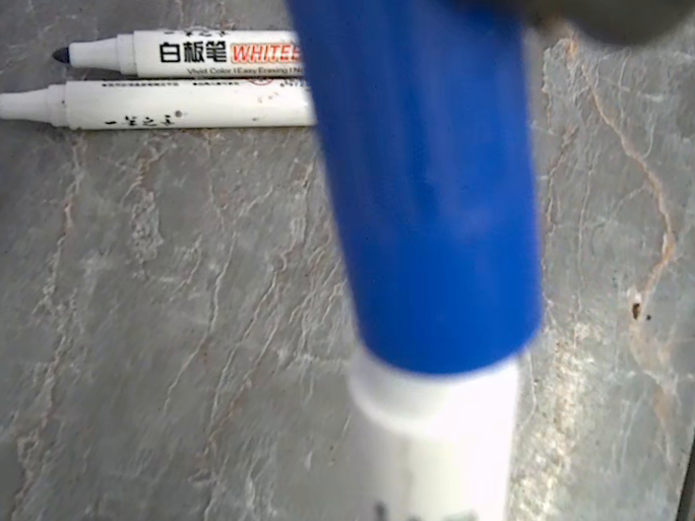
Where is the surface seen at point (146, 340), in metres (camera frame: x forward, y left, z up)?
(0.203, 0.056, -0.021)

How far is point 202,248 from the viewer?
8.38 inches

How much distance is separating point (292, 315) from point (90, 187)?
0.07m

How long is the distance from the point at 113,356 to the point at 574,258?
14.8cm

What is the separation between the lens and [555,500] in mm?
205

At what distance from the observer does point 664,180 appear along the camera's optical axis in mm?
244

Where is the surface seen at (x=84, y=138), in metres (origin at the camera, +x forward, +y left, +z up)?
(0.218, 0.080, 0.036)

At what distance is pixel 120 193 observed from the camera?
0.704ft

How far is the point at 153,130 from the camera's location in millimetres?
222

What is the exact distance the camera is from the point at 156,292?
0.21 metres

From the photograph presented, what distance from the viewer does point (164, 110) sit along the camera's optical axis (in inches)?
8.35

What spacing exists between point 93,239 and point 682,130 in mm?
211

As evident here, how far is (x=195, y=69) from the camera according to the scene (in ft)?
0.72

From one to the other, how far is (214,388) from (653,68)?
0.20 m

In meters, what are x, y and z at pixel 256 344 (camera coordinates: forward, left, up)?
(0.207, 0.025, -0.022)

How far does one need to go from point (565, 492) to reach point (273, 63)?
15.5cm

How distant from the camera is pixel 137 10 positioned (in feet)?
0.77

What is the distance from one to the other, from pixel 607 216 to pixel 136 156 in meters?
0.16
